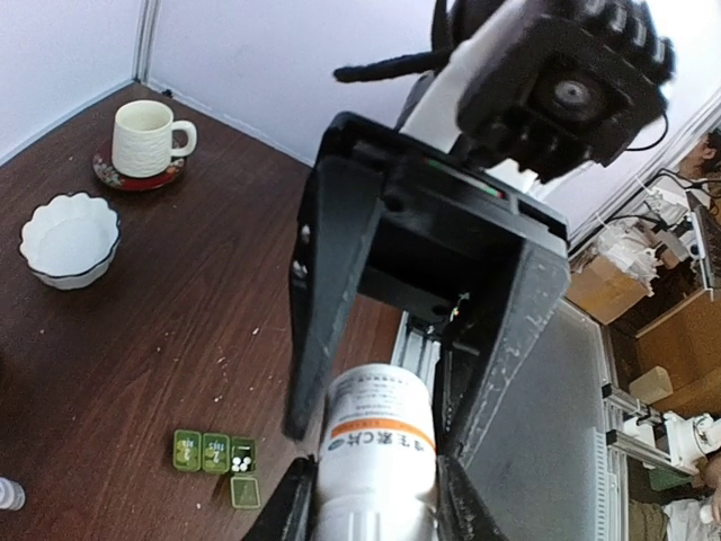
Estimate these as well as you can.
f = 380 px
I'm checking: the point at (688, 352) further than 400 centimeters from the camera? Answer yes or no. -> No
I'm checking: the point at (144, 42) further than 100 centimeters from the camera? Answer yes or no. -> No
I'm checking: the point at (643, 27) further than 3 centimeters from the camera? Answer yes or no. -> Yes
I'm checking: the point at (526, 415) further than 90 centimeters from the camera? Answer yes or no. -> No
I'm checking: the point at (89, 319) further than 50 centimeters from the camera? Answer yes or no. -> No
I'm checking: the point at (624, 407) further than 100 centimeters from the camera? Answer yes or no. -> No
